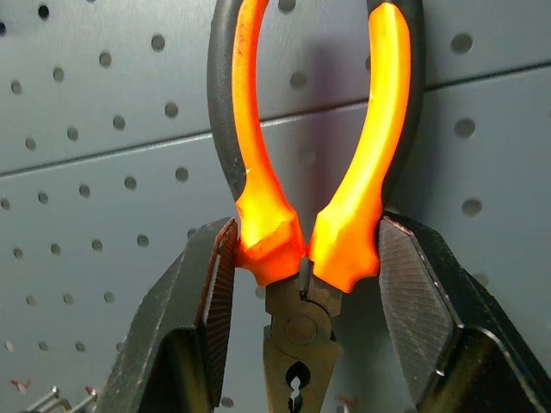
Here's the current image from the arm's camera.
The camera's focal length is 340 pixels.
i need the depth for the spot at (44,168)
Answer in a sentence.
The spot at (44,168) sits 172 millimetres from the camera.
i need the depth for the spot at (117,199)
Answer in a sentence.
The spot at (117,199) sits 162 millimetres from the camera.
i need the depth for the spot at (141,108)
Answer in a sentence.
The spot at (141,108) sits 150 millimetres from the camera.
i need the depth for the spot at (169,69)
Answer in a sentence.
The spot at (169,69) sits 142 millimetres from the camera.
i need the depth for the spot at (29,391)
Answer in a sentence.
The spot at (29,391) sits 206 millimetres from the camera.
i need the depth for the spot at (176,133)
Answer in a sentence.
The spot at (176,133) sits 147 millimetres from the camera.
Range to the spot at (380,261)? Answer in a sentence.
Looking through the camera, the spot at (380,261) is about 90 millimetres away.
